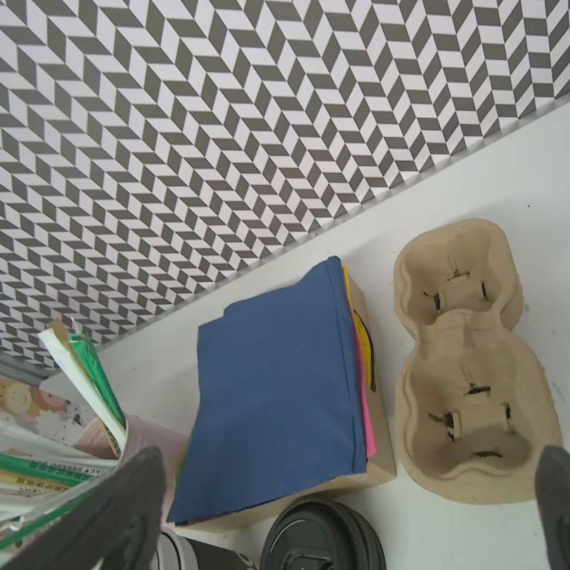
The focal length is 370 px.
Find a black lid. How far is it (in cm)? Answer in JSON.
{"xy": [322, 539], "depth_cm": 27.6}
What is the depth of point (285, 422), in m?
0.330
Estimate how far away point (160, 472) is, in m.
0.092
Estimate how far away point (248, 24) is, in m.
0.404
